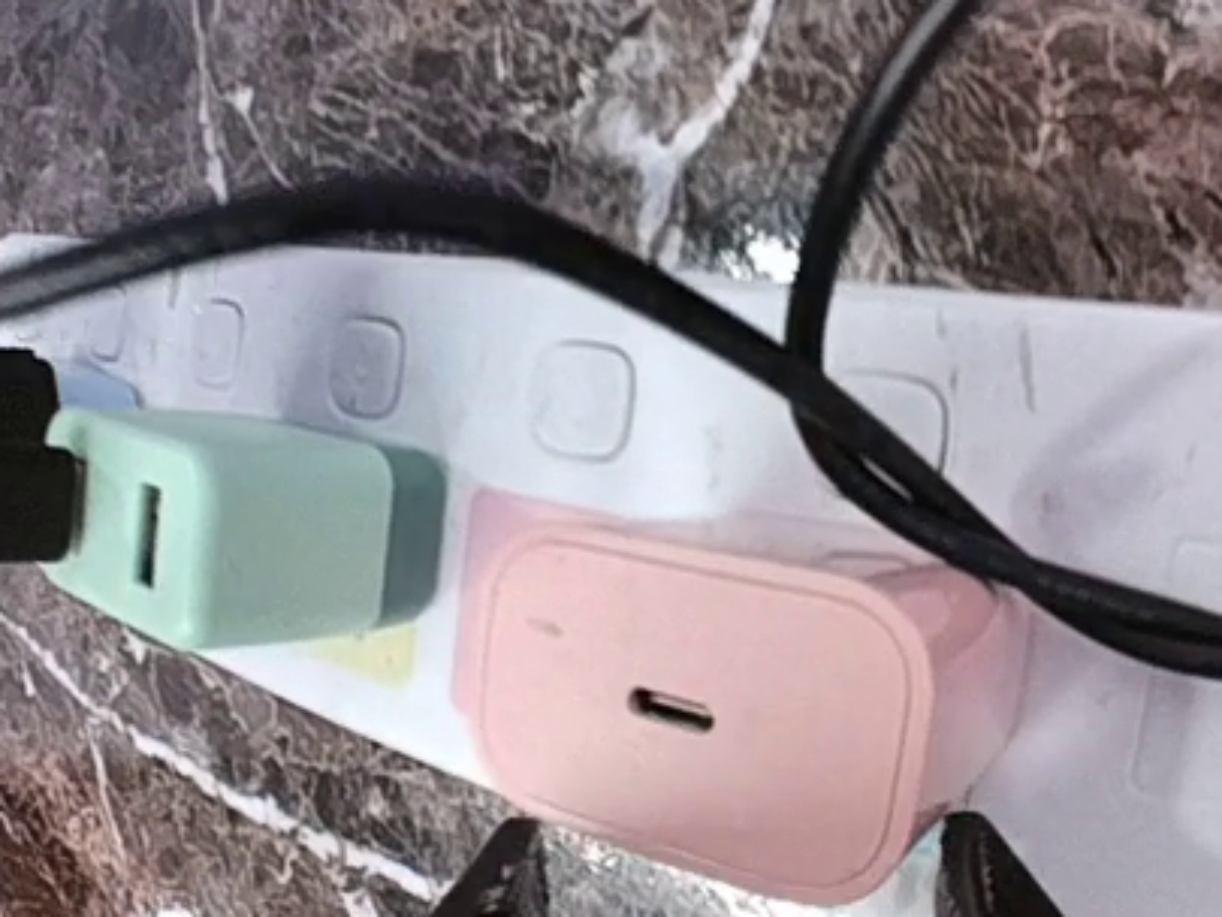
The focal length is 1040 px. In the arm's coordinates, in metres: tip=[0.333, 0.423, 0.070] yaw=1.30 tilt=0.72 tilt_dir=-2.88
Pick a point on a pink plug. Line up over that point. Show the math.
Pink plug: at (692, 707)
Spot straight below the gripper: (897, 744)
Error right in the image ≈ 0.001 m
Error up in the image ≈ 0.019 m
Image right, in the arm's axes = (cos(yaw), sin(yaw)) = (cos(1.30), sin(1.30)) = (0.267, 0.964)
Image up, in the arm's axes = (-sin(yaw), cos(yaw)) = (-0.964, 0.267)
Move = error right · image right + error up · image up = 0.001 · (0.267, 0.964) + 0.019 · (-0.964, 0.267) = (-0.018, 0.006) m
Target = tip + move = (0.333, 0.423) + (-0.018, 0.006) = (0.315, 0.429) m
Length of the move = √((-0.018)² + 0.006²) = 0.019 m
Already lined up (within 0.02 m)? 0.019 < 0.02, so yes
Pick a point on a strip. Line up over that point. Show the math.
Strip: at (1160, 490)
Spot straight below the gripper: (897, 744)
Error right in the image ≈ 0.039 m
Error up in the image ≈ 0.037 m
Image right, in the arm's axes = (cos(yaw), sin(yaw)) = (cos(1.30), sin(1.30)) = (0.267, 0.964)
Image up, in the arm's axes = (-sin(yaw), cos(yaw)) = (-0.964, 0.267)
Move = error right · image right + error up · image up = 0.039 · (0.267, 0.964) + 0.037 · (-0.964, 0.267) = (-0.025, 0.047) m
Target = tip + move = (0.333, 0.423) + (-0.025, 0.047) = (0.308, 0.470) m
Length of the move = √((-0.025)² + 0.047²) = 0.053 m
Already lined up (within 0.02 m)? 0.053 ≥ 0.02, so no
